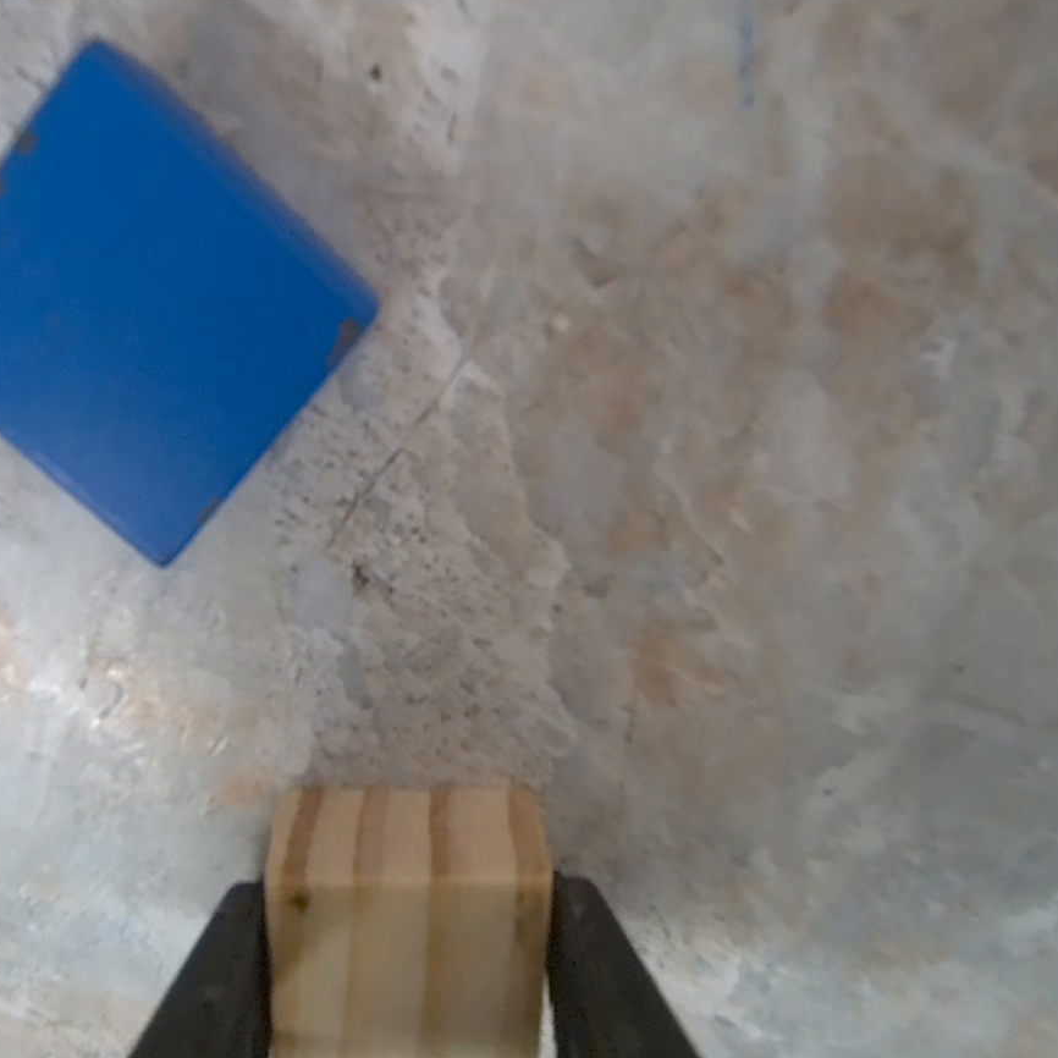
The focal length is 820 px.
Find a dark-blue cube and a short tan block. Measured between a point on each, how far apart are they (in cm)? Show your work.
Dark-blue cube: at (128, 309), depth ≈ 6.7 cm
Short tan block: at (406, 880), depth ≈ 8.5 cm
Gap in the image plane ≈ 5.7 cm
Depth gap = 8.5 - 6.7 = 1.8 cm
Straight-line distance = √(gap in the image plane² + depth gap²) = √(5.7² + 1.8²) = 6.0 cm
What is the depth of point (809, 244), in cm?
8.2
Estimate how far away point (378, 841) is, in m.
0.09
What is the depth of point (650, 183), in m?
0.08
